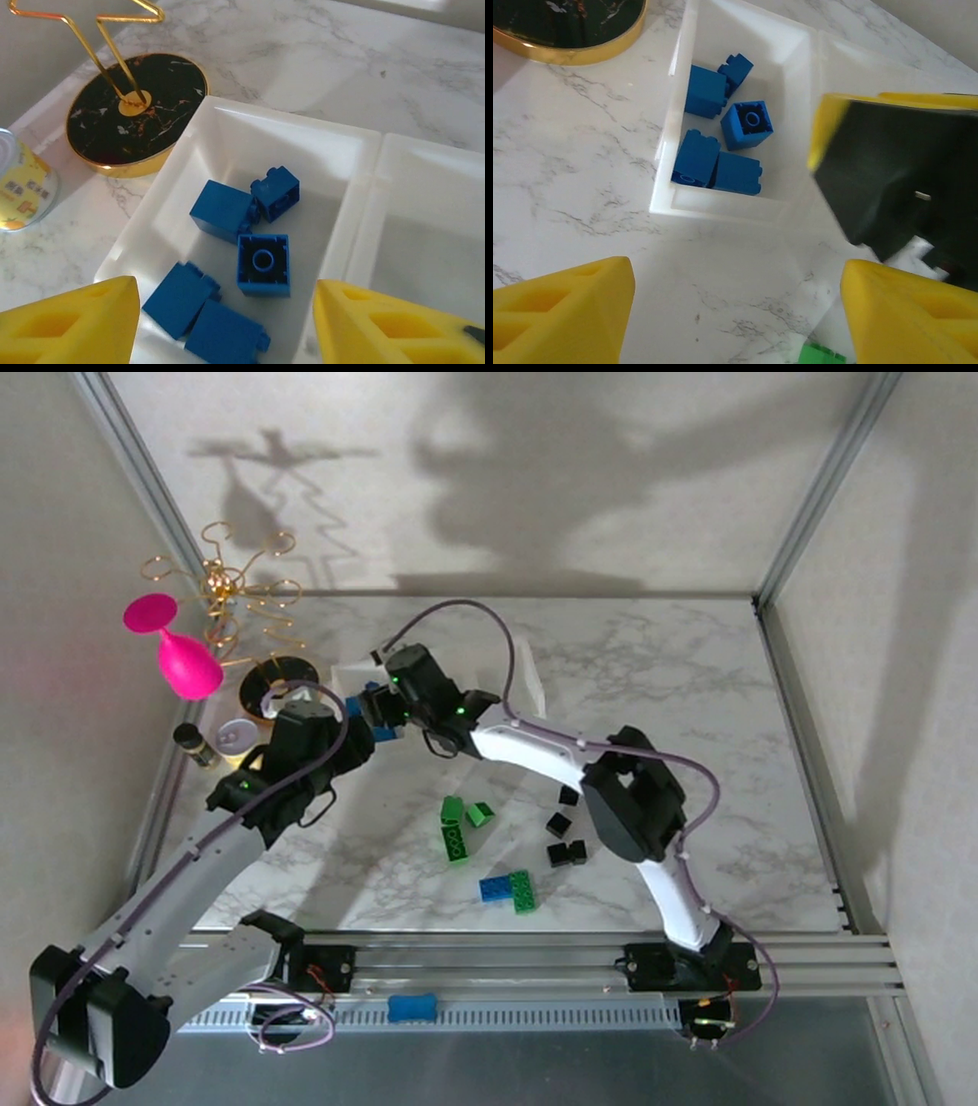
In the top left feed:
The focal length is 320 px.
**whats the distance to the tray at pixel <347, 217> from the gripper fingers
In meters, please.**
0.097 m

